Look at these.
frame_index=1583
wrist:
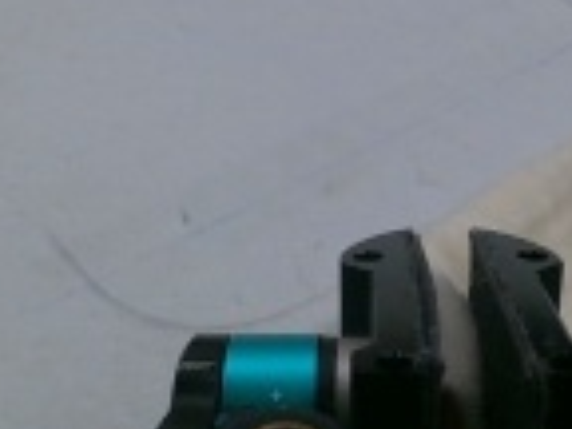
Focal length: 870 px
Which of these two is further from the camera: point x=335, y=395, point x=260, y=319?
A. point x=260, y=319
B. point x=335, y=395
A
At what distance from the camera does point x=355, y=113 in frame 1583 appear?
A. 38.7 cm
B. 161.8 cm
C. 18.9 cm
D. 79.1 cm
C
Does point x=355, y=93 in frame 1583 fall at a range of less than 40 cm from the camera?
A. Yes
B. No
A
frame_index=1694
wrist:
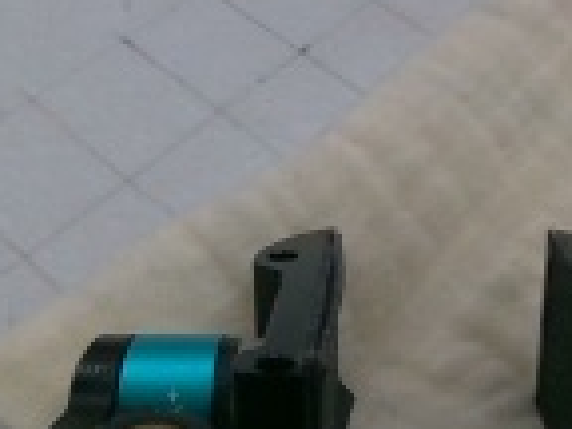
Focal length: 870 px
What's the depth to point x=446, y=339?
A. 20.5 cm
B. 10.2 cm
B
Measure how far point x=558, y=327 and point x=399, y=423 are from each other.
2.1 cm
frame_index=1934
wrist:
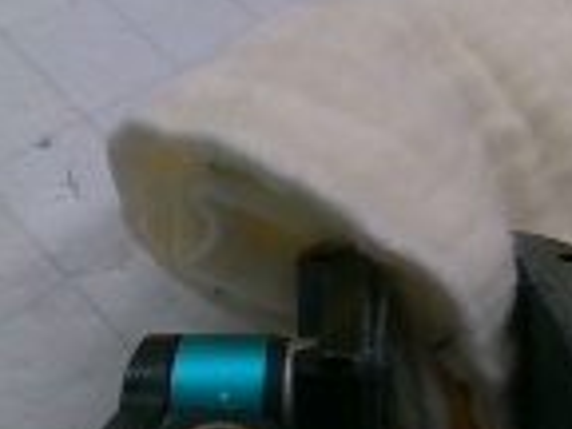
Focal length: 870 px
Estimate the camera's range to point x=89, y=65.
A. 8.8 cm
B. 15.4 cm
B
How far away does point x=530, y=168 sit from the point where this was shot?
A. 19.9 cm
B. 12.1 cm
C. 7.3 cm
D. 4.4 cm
B
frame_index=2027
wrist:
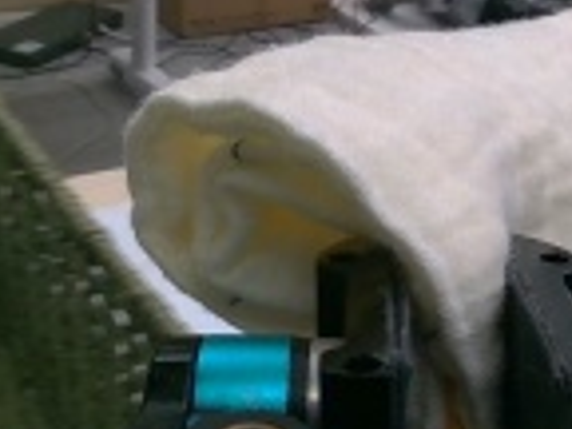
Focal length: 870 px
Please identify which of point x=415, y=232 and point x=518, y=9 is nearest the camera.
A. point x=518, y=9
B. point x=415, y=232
B
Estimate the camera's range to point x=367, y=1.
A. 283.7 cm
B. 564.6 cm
A
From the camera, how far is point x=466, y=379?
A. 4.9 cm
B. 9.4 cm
B
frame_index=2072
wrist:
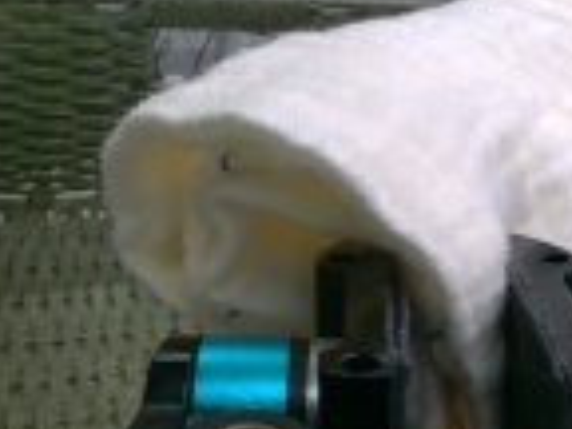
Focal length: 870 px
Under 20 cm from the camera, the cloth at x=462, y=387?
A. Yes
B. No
A
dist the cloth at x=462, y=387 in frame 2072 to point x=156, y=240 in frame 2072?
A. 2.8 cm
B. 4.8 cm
B
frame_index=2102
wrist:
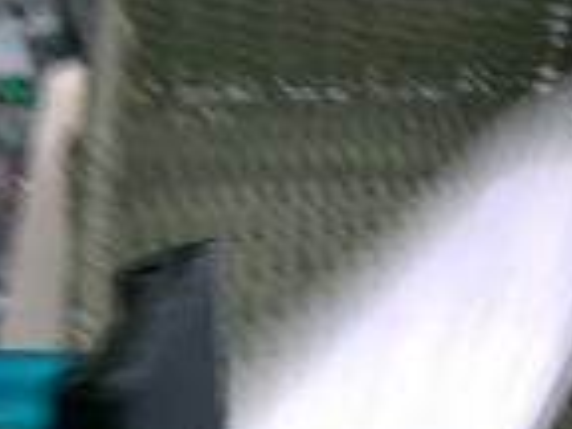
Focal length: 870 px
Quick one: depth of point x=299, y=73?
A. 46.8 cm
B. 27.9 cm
A
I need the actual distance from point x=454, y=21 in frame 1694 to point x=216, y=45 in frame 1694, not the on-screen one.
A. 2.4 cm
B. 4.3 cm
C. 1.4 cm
B
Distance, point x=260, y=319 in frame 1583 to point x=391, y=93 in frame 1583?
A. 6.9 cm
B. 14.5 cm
A
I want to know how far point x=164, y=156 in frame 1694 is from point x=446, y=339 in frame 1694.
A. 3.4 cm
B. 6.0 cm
B
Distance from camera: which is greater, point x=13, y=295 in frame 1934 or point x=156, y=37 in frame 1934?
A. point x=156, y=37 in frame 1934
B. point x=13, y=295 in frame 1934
A
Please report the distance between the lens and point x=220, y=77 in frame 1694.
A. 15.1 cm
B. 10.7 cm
A
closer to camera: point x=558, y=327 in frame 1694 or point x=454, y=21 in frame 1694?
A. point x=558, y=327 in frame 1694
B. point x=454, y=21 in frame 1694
A
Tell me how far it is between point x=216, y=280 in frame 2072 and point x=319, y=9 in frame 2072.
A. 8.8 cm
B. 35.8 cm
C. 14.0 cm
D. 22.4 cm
B
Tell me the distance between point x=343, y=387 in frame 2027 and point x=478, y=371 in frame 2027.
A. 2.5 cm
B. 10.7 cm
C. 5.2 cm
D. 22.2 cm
A
